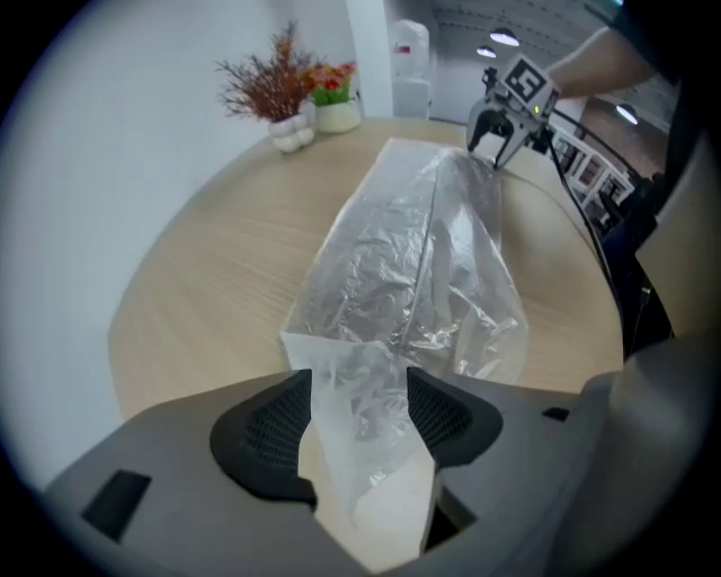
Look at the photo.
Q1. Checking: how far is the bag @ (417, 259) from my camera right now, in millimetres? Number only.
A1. 163

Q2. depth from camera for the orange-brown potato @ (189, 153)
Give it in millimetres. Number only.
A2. not in frame

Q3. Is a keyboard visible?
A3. no

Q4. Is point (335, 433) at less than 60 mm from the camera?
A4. no

